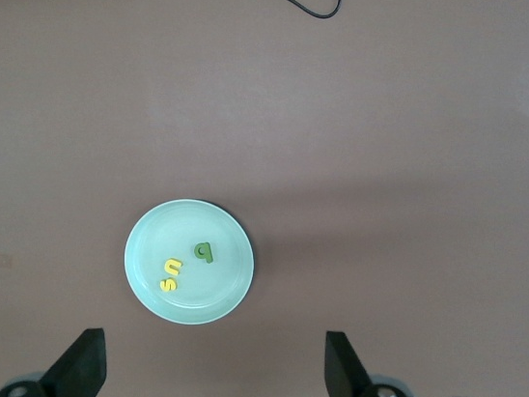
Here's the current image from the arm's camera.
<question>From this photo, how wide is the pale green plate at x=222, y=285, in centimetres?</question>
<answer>20.0 centimetres.</answer>
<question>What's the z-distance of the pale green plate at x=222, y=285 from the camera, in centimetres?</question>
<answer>58.7 centimetres.</answer>
